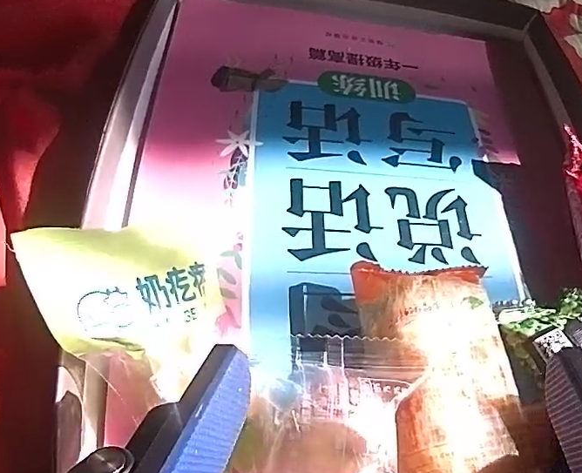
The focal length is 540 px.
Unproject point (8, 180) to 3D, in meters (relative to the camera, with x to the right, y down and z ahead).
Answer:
(-0.126, -0.022, 0.214)

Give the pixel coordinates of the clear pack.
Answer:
(318, 453)

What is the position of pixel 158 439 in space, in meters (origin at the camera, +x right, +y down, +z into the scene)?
(-0.024, 0.034, 0.087)

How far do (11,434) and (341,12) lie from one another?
267mm

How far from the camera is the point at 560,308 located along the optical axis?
18.7 cm

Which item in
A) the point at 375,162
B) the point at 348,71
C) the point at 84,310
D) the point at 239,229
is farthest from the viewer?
the point at 348,71

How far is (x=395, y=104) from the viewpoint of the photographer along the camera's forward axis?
0.858 ft

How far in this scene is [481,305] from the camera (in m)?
0.176

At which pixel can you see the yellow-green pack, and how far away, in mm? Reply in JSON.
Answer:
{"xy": [126, 293], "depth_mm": 146}

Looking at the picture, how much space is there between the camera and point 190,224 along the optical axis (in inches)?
8.16

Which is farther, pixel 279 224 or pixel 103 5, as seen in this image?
pixel 103 5

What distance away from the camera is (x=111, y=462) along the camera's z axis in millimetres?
80

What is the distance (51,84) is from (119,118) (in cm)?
6.5

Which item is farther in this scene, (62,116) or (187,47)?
(187,47)

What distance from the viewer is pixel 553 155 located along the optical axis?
0.840 feet

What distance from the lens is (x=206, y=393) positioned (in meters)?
0.099

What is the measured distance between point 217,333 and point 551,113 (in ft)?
0.716

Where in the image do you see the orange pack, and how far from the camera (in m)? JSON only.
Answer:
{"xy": [457, 384], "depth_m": 0.159}

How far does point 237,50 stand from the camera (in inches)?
10.42

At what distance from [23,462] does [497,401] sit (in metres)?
0.155
